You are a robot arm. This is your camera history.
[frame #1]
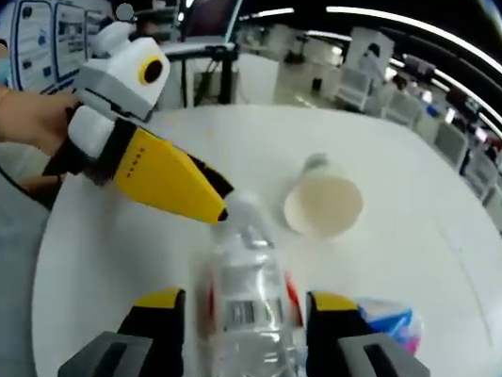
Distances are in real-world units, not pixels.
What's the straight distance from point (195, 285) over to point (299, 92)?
158.3 inches

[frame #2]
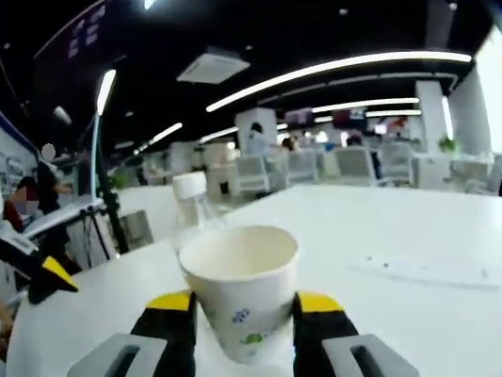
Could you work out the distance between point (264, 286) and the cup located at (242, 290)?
0.4 inches

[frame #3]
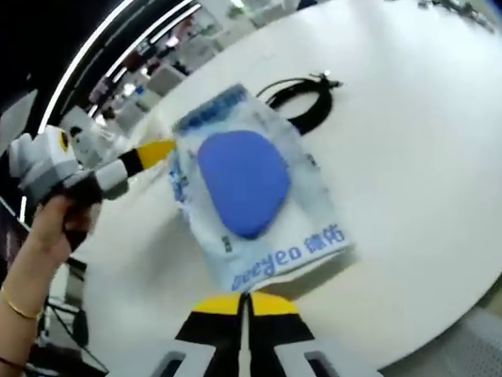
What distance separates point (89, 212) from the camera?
6.6 inches

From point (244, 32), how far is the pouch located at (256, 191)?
128.7 inches

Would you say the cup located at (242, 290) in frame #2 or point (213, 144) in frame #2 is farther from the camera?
point (213, 144) in frame #2

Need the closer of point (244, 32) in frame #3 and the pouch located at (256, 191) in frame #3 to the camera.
the pouch located at (256, 191) in frame #3

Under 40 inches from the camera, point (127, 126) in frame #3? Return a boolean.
false

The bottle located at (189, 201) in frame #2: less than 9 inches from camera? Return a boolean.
true

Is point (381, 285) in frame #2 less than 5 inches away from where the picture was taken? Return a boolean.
false

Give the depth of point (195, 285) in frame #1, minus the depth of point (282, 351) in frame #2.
1.6 inches

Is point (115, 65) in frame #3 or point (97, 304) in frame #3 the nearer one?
point (97, 304) in frame #3

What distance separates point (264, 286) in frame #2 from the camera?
3.1 inches

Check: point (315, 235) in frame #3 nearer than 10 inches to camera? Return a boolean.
true

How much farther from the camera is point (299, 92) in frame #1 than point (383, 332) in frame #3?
135.3 inches

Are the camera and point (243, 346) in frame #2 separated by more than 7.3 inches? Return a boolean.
false

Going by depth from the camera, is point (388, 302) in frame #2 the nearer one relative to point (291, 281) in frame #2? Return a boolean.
false

